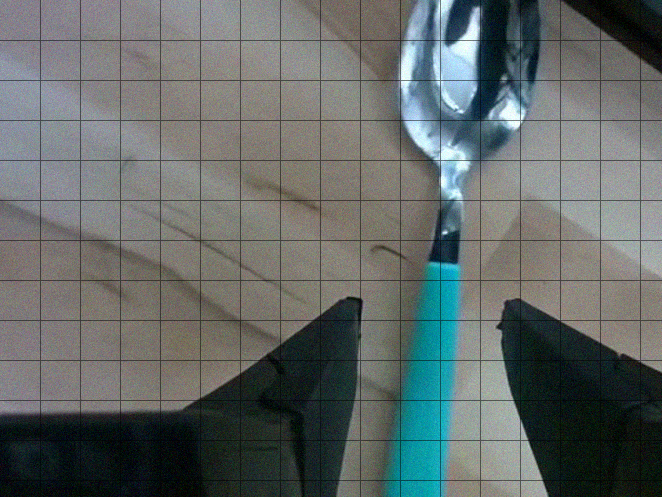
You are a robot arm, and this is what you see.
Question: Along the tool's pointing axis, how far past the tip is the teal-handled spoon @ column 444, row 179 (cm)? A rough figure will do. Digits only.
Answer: 4

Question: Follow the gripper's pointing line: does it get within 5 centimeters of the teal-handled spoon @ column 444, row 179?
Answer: yes

